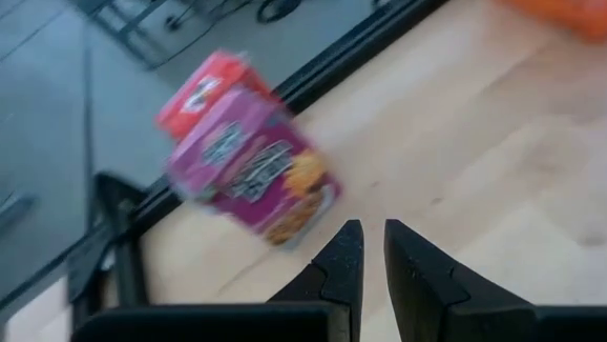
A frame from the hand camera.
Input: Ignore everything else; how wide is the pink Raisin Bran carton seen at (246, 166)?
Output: 2.8 in
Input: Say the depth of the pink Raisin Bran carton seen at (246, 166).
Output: 8.2 in
